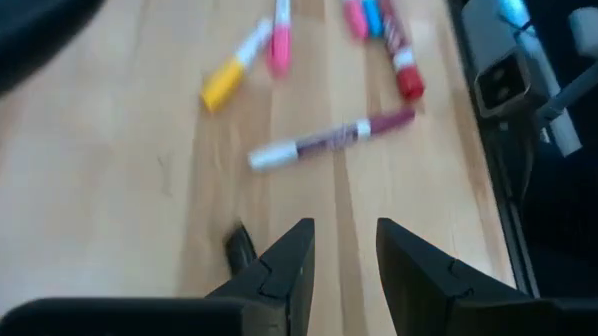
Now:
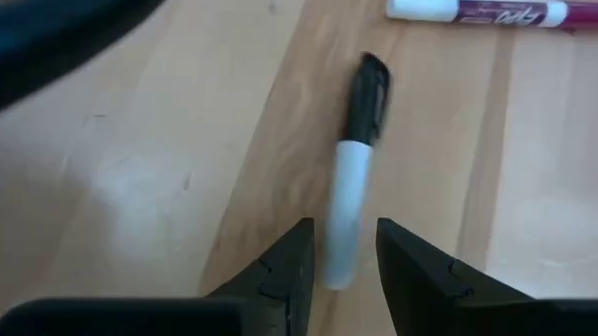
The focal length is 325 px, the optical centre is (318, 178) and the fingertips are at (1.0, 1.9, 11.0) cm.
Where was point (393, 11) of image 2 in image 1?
[254, 171]
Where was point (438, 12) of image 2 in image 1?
[286, 161]
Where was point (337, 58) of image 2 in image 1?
[221, 218]
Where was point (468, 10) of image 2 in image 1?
[304, 144]
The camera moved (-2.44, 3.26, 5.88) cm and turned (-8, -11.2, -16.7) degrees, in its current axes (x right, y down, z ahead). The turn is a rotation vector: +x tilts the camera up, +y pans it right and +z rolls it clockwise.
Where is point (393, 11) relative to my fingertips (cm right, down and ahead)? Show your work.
In image 1: (254, 171)
Lens distortion: small
With the camera's turn undone = (254, 171) rotated by (8, 11.2, 16.7) degrees = (328, 117)
Shift in y = 117 - 11 = 106 px
Pixels from centre = 117 - 178 = -61 px
Depth = (focal length * move down - pixels from centre * move ahead) / shift = (325 * 3.26 - (-61) * 5.88) / 106 = (1059.5 - (-358.68)) / 106 = 1418.18 / 106 = 13.4 cm
Right of the camera = (x - centre x) * depth / focal length = (393 - 318) * 13.4 / 325 = 3.1 cm
Down from the camera = (y - centre y) * depth / focal length = (11 - 178) * 13.4 / 325 = -6.9 cm
Offset = (right, down, depth) - fingertips = (3.1, -6.9, 13.4) - (1.0, 1.9, 11.0) = (2.1, -8.8, 2.4) cm
Is that point where the fingertips would close? no
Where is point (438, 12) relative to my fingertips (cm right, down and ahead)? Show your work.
In image 1: (286, 161)
Lens distortion: small
With the camera's turn undone = (286, 161) rotated by (8, 11.2, 16.7) degrees = (362, 116)
Shift in y = 116 - 12 = 104 px
Pixels from centre = 116 - 178 = -62 px
Depth = (focal length * move down - pixels from centre * move ahead) / shift = (325 * 3.26 - (-62) * 5.88) / 104 = (1059.5 - (-364.56)) / 104 = 1424.06 / 104 = 13.7 cm
Right of the camera = (x - centre x) * depth / focal length = (438 - 318) * 13.7 / 325 = 5.1 cm
Down from the camera = (y - centre y) * depth / focal length = (12 - 178) * 13.7 / 325 = -7.0 cm
Offset = (right, down, depth) - fingertips = (5.1, -7.0, 13.7) - (1.0, 1.9, 11.0) = (4.1, -8.9, 2.7) cm
Is that point where the fingertips would close? no
